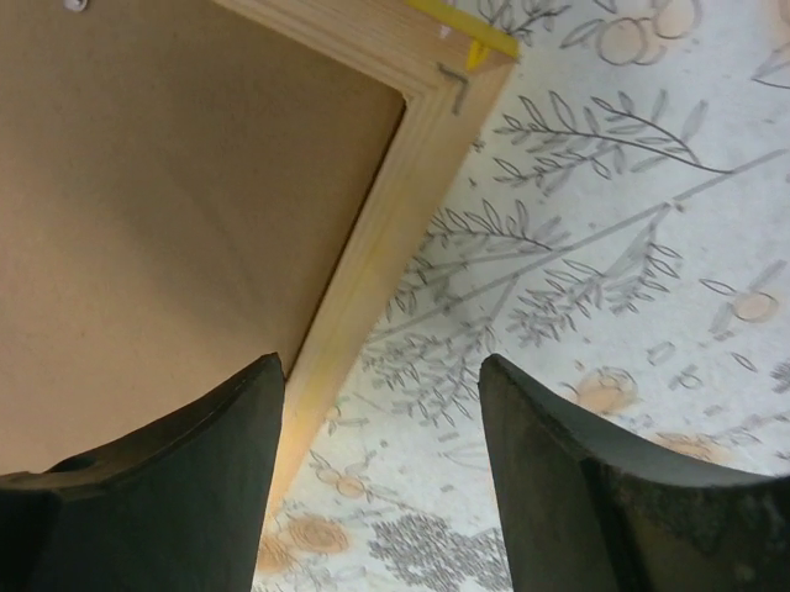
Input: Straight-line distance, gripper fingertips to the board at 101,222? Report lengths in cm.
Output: 9.0 cm
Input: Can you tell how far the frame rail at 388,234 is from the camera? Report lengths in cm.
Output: 14.2 cm
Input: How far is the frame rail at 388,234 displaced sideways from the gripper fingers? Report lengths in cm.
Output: 0.2 cm to the right
